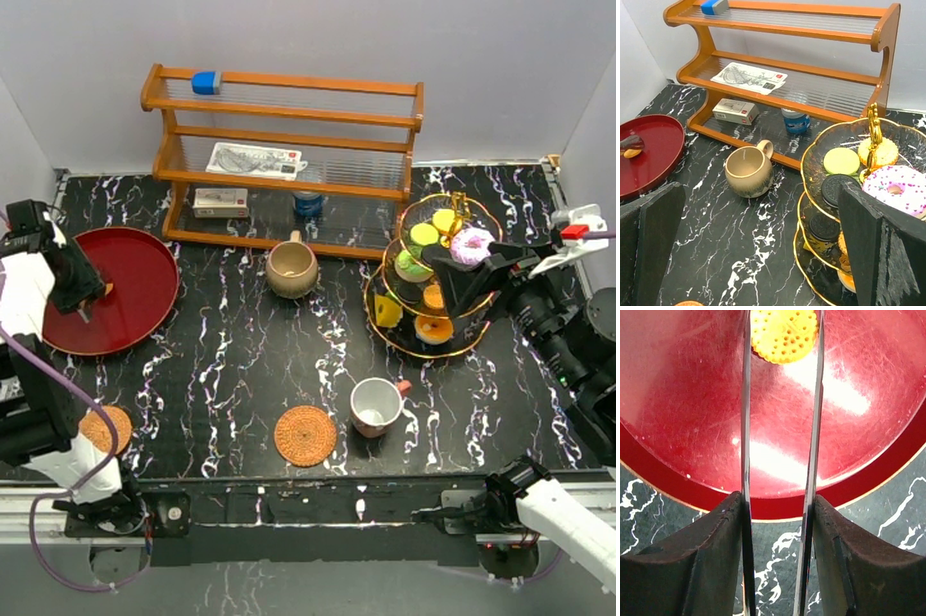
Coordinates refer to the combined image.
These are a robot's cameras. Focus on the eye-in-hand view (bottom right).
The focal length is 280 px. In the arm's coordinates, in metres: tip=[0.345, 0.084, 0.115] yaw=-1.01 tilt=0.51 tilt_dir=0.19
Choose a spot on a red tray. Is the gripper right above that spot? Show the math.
Red tray: at (643, 405)
Where the gripper would land: (756, 442)
Error right in the picture ≈ -0.083 m
Error up in the picture ≈ 0.035 m
Picture right, in the arm's axes = (cos(yaw), sin(yaw)) = (cos(-1.01), sin(-1.01)) = (0.532, -0.847)
Picture up, in the arm's axes = (-sin(yaw), cos(yaw)) = (0.847, 0.532)
Move = error right × picture right + error up × picture up = -0.083 × (0.532, -0.847) + 0.035 × (0.847, 0.532) = (-0.015, 0.089) m
Target = tip + move = (0.345, 0.084) + (-0.015, 0.089) = (0.330, 0.173) m
Distance to move = √((-0.015)² + 0.089²) = 0.090 m
Lined up (within 0.02 m)? 0.090 ≥ 0.02, so no
